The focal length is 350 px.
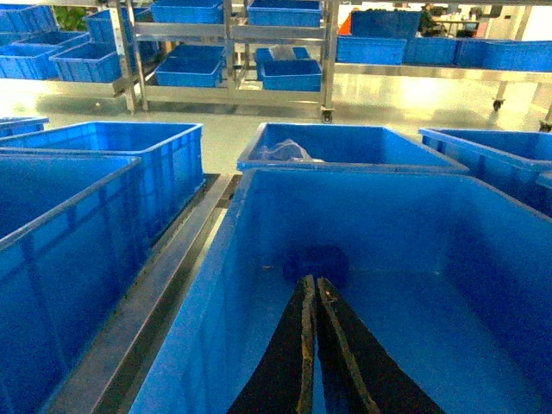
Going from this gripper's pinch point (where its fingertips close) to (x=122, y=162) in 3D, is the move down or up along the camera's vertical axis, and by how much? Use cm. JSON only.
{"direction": "up", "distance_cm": 10.5}

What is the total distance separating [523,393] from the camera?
343mm

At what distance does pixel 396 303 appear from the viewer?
466mm

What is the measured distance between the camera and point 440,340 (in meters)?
0.41

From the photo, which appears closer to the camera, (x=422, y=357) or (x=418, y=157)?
(x=422, y=357)

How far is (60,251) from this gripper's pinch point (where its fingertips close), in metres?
0.32

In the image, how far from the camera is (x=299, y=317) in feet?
0.26

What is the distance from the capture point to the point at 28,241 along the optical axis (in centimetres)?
28.5

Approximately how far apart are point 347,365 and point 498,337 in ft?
1.39

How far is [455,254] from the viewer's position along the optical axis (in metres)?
0.50

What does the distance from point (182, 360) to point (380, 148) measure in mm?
874

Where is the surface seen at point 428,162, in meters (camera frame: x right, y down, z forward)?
(0.262, -0.098, 0.630)

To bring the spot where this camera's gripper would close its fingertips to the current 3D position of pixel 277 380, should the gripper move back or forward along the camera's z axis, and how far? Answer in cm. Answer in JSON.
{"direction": "back", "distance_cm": 3.7}

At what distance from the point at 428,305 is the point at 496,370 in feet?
0.36

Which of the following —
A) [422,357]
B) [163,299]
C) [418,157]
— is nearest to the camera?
[422,357]

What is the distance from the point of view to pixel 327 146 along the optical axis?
954mm

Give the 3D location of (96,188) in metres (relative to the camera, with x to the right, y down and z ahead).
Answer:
(-0.213, -0.032, 0.392)

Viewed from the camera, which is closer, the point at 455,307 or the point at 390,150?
the point at 455,307

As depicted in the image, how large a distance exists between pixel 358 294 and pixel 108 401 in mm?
317

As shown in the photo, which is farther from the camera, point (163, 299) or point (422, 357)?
point (163, 299)

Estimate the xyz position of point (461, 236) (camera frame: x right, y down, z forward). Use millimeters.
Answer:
(249, 29, 484)

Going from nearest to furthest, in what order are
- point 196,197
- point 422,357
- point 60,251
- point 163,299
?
1. point 60,251
2. point 422,357
3. point 163,299
4. point 196,197

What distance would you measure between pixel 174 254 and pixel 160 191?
0.500ft

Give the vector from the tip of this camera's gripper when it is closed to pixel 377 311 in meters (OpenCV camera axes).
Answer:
(0.112, 0.102, 0.351)

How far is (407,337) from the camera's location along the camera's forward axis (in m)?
0.41

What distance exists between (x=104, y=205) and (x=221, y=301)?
256 millimetres

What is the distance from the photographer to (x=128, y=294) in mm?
457
